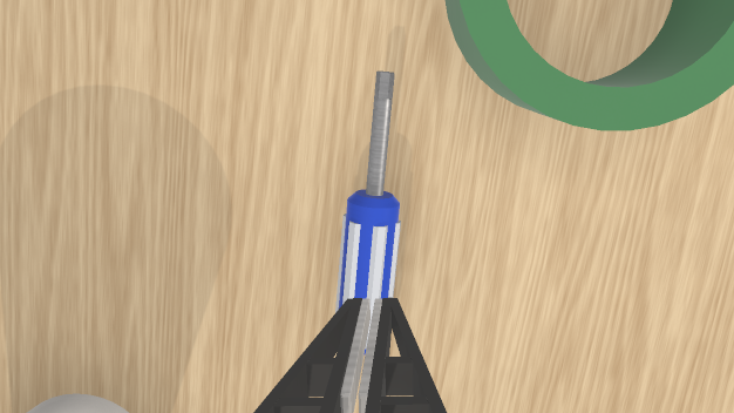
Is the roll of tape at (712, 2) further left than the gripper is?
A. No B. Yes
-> A
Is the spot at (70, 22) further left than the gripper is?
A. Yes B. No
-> A
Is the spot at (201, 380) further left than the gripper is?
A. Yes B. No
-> A
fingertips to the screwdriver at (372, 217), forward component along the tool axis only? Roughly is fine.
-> 3 in.
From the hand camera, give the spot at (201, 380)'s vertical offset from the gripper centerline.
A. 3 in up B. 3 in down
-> B
